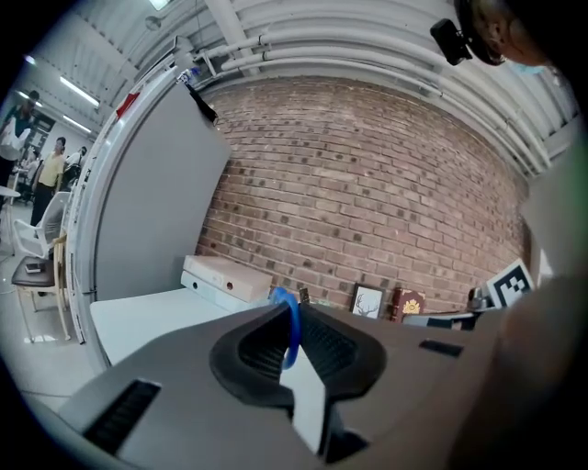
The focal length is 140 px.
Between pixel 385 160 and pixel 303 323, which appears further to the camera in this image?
pixel 385 160

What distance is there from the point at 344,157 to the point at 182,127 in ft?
2.611

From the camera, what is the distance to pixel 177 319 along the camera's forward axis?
0.281m

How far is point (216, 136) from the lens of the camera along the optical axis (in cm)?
58.4

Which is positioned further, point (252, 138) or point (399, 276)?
point (252, 138)

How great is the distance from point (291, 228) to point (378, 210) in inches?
17.39

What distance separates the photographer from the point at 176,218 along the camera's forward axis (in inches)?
20.47

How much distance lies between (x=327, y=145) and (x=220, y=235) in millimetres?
809

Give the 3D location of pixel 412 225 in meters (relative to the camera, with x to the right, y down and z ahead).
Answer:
(0.606, -0.048, 0.582)

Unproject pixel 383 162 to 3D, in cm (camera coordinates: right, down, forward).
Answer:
(50.7, -41.1, 64.8)

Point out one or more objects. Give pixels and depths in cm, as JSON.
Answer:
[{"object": "scissors", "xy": [294, 325], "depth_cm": 10.1}]

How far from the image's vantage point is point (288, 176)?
0.726 m

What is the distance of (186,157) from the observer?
0.476 m

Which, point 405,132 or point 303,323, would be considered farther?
point 405,132

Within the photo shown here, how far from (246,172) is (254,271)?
22.90 inches

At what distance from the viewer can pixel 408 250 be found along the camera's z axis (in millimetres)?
571

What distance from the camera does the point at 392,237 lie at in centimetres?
59.4

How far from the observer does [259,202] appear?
73.2 centimetres
